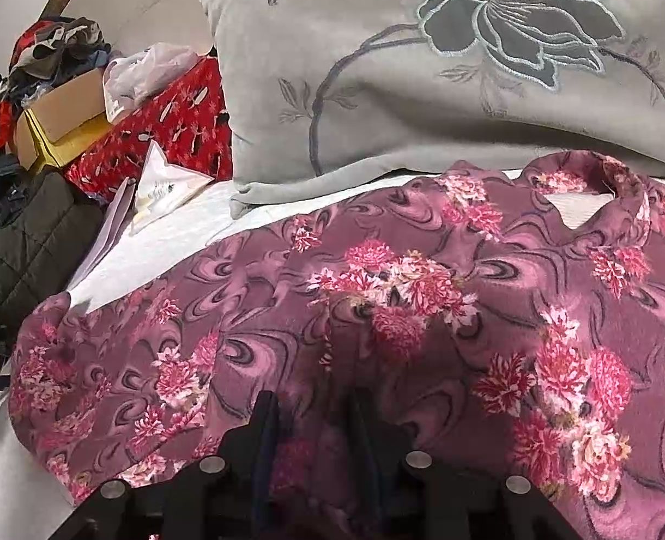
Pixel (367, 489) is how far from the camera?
6.6 centimeters
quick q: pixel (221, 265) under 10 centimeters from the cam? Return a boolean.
false
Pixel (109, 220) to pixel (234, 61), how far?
39.2 centimeters
